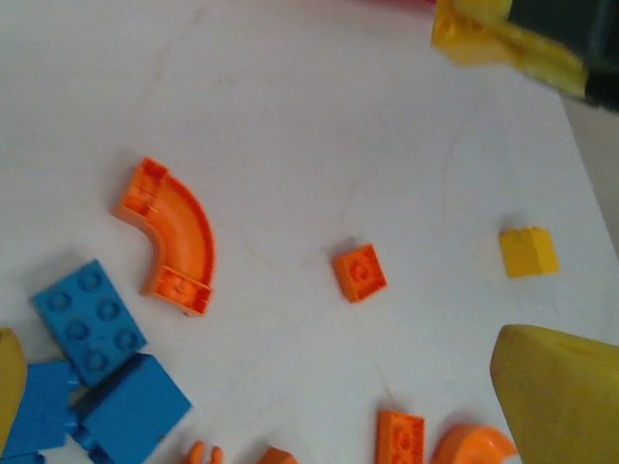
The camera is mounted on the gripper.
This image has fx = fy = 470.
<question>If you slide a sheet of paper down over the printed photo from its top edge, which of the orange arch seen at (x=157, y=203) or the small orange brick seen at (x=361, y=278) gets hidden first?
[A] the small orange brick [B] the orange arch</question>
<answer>[B] the orange arch</answer>
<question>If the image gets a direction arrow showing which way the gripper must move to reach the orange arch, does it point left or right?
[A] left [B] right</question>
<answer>[A] left</answer>
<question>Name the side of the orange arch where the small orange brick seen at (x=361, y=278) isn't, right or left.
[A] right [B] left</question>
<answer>[B] left</answer>
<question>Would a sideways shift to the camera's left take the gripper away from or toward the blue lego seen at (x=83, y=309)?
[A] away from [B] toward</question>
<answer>[B] toward</answer>
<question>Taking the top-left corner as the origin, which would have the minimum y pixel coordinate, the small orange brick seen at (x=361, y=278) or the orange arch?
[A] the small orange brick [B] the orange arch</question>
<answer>[B] the orange arch</answer>
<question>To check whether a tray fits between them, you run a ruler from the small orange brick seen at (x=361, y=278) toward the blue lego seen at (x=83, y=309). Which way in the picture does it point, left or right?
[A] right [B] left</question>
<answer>[B] left</answer>
